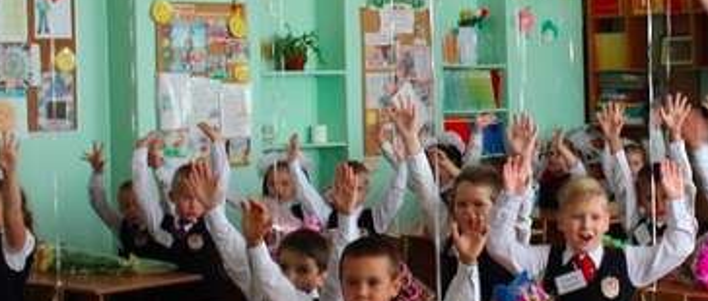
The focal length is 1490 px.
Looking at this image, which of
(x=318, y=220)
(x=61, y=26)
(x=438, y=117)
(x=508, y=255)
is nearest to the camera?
(x=508, y=255)

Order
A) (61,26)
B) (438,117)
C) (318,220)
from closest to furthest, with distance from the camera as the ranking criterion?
(318,220)
(61,26)
(438,117)

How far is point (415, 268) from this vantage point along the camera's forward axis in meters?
7.06

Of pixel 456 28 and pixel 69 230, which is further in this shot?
pixel 456 28

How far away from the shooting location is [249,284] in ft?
16.9

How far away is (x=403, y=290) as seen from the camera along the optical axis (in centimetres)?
484

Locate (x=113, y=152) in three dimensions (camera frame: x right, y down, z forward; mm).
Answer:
(-1339, 10, 8389)

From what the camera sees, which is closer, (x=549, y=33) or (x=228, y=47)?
(x=228, y=47)

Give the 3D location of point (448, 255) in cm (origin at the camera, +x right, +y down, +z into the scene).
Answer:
(40, 44, 626)

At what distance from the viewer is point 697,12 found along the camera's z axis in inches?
397

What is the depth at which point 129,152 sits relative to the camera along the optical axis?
27.2ft

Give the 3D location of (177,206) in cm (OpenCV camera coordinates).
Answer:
(-76, 24, 651)

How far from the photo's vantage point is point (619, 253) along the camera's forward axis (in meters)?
5.15

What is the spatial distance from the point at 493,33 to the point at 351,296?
623 cm

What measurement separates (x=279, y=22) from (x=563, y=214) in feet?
13.9

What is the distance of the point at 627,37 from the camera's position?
10554 mm

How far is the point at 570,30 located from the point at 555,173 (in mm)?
2208

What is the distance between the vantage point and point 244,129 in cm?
875

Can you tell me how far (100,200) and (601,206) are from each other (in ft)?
9.16

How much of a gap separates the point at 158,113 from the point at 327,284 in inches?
150

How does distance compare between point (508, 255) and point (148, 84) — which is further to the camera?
point (148, 84)

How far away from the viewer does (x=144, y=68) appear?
829 centimetres

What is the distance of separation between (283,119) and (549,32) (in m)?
2.35
